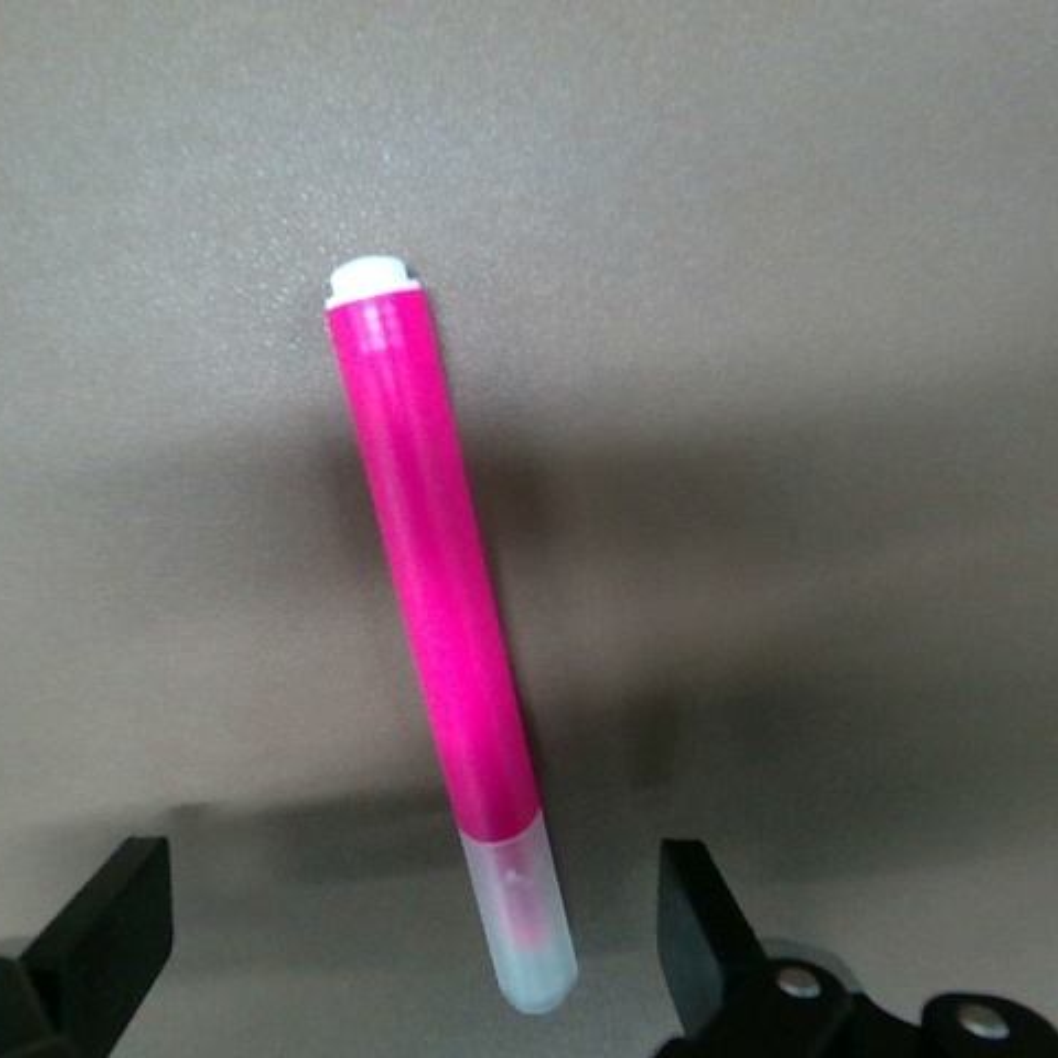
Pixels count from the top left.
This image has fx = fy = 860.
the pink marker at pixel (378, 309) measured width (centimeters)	1.5
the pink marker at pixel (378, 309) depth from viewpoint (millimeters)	125
